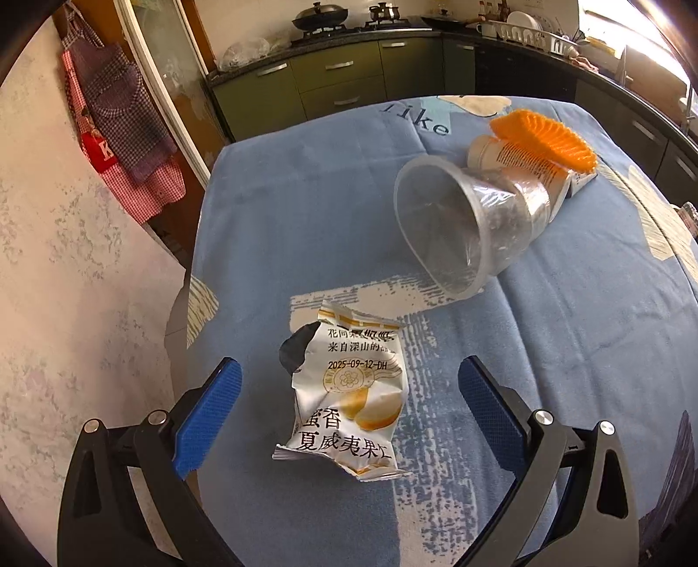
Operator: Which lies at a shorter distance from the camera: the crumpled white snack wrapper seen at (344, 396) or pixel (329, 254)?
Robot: the crumpled white snack wrapper seen at (344, 396)
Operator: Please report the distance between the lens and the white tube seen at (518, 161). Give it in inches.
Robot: 6 inches
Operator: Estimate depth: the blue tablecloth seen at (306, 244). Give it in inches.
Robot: 8 inches
